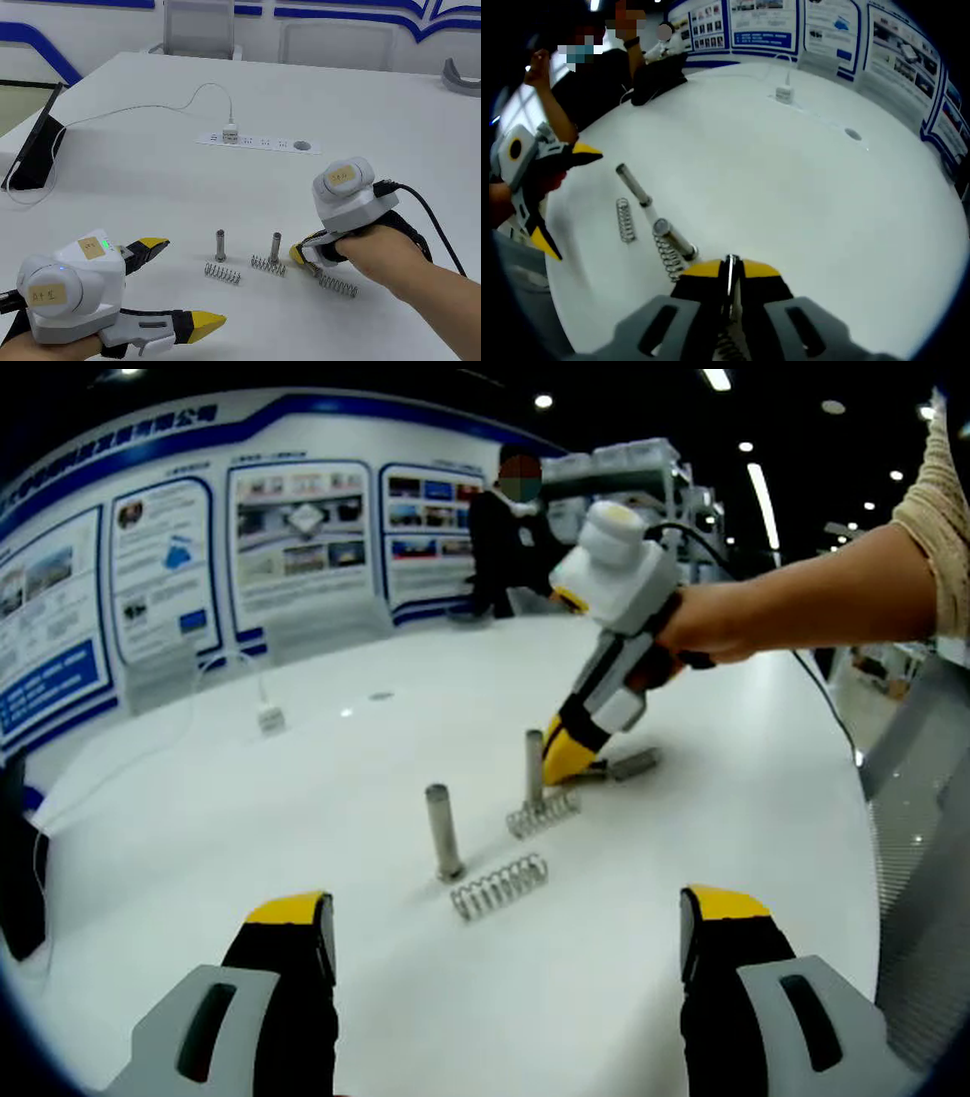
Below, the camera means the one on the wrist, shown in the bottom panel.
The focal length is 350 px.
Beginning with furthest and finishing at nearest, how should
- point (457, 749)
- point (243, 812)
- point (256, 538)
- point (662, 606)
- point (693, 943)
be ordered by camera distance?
point (256, 538) → point (457, 749) → point (243, 812) → point (662, 606) → point (693, 943)

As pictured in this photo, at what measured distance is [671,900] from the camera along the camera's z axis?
154mm

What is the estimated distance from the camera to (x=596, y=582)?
0.197m

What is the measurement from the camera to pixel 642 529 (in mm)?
177

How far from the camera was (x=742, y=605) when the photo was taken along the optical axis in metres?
0.169

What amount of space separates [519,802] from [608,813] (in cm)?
6.5

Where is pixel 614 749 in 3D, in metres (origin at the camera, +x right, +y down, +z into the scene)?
(0.120, 0.016, 0.313)

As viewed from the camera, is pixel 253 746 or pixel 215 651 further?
pixel 215 651

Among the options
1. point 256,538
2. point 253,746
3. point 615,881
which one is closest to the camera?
point 615,881

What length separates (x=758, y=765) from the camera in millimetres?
259

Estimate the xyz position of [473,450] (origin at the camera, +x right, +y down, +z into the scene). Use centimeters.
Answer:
(-11.6, -224.5, 216.5)

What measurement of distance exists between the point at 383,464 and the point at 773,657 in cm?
240.8

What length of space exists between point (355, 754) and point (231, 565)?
1.933 meters

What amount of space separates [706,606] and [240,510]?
224.0cm

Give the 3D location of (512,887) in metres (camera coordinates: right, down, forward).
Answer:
(0.014, 0.083, 0.179)

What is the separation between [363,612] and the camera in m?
1.086

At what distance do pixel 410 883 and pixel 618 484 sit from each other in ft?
9.404

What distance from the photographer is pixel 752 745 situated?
296mm

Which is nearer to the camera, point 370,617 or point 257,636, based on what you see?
point 370,617

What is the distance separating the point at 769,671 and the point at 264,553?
2.287 meters

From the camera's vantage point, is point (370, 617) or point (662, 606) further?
point (370, 617)

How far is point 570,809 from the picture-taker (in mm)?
238

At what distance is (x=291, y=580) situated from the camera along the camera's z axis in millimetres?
1714
